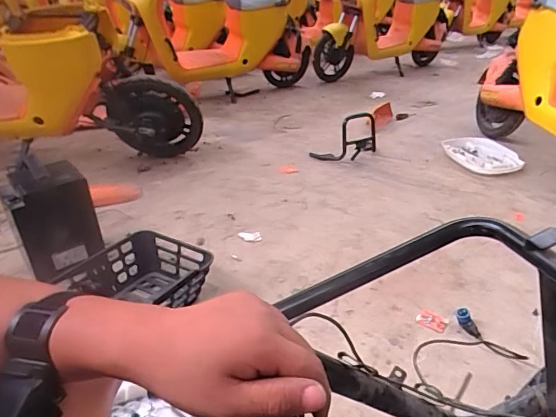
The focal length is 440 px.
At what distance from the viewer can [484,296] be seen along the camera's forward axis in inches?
45.40

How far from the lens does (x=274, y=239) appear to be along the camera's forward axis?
1.381 m

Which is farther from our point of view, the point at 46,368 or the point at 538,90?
the point at 538,90

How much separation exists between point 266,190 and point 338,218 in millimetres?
334

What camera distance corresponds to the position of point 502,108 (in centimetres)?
219.9

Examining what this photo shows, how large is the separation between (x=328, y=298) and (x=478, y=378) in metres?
0.723

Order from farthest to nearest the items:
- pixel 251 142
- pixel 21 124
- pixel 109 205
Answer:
1. pixel 251 142
2. pixel 21 124
3. pixel 109 205

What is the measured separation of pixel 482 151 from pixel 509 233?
6.204ft

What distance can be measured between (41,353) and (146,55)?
7.913ft

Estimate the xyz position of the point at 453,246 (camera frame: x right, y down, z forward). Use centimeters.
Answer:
(53.8, 11.5, 130.4)

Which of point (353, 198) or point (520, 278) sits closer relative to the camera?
point (520, 278)

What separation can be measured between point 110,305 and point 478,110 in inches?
101.22

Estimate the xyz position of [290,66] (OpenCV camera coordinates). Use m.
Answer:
(0.081, -0.888, 2.753)

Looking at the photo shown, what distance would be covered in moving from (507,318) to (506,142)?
4.820 feet

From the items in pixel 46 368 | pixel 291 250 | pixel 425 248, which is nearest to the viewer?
pixel 46 368

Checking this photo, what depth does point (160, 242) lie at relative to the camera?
1210mm

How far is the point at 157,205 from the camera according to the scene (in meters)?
1.592

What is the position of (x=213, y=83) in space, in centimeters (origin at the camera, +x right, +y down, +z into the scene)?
(-39.6, -77.0, 274.4)

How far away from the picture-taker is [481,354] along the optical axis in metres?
0.957

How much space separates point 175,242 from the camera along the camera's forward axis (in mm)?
1199

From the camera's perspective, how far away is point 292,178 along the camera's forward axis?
1.824 meters

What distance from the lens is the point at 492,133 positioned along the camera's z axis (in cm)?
233.0

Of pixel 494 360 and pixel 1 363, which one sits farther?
pixel 494 360
